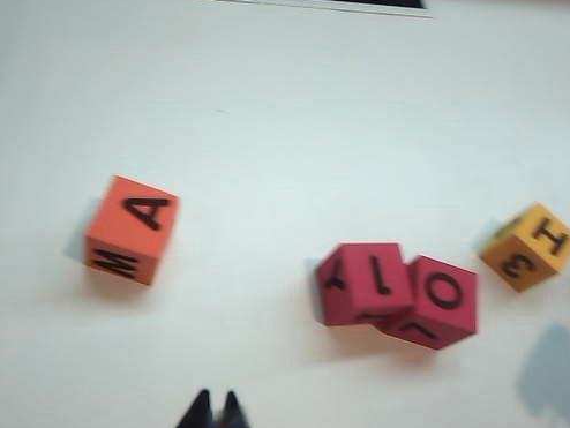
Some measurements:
The separation between the fingertips and the yellow block located at <530, 249> measures 41cm.
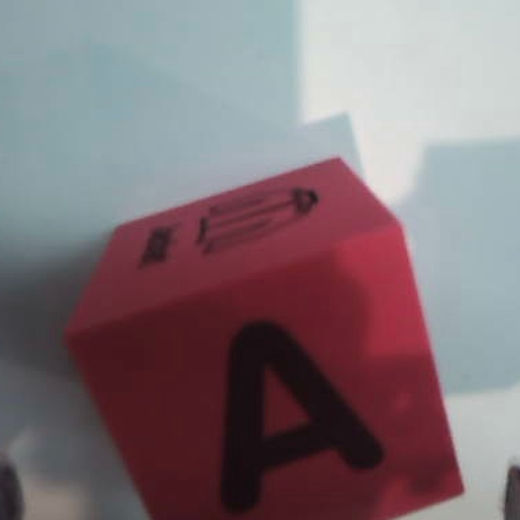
The separation between the fingertips and the block located at <249, 343> measures 2cm.
